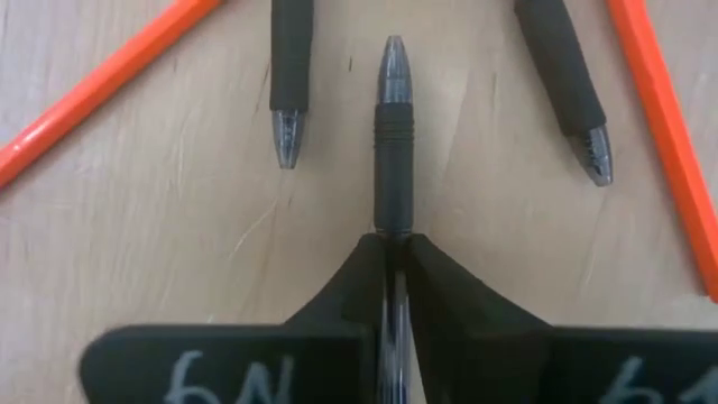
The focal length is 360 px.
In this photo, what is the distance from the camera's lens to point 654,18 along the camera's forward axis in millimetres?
89

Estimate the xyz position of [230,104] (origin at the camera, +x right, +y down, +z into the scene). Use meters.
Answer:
(-0.035, -0.026, 0.099)

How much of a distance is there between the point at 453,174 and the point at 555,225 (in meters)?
0.03

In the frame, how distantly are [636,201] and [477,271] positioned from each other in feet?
0.15

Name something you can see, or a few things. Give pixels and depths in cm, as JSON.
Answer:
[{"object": "black pen", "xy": [392, 134], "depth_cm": 9.0}]

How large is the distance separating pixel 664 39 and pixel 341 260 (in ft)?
0.33

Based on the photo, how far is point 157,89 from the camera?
100 mm

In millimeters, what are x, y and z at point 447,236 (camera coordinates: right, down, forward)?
(23, 9, 97)

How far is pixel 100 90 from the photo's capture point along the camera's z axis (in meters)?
0.10

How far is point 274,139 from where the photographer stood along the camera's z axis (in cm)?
9.8

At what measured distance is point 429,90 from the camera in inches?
3.67

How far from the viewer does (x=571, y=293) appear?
0.320 feet

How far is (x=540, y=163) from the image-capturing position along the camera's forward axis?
9.4 centimetres

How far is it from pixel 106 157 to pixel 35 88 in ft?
0.09

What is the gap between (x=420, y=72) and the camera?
0.306 feet
